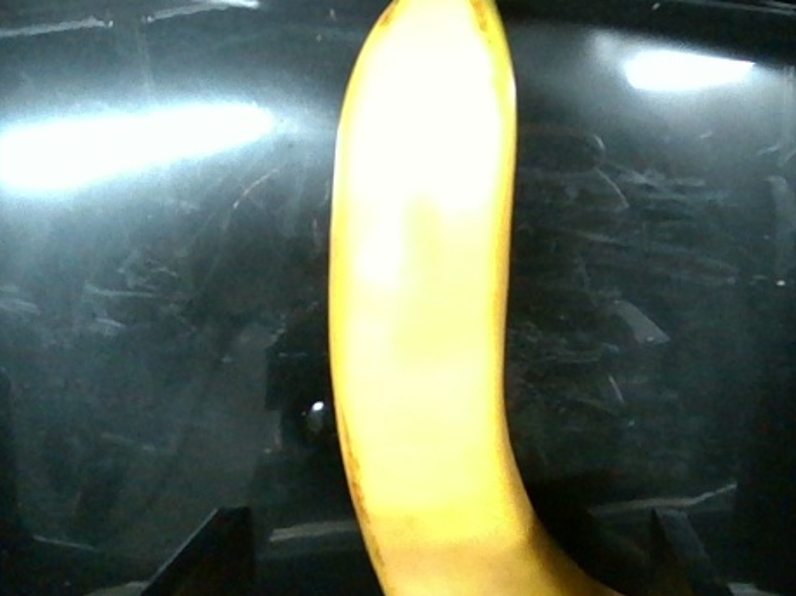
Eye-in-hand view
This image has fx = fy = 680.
Would you say the banana near (428,391) is less than 11 cm from the gripper's fingertips? True or false?
=> True.
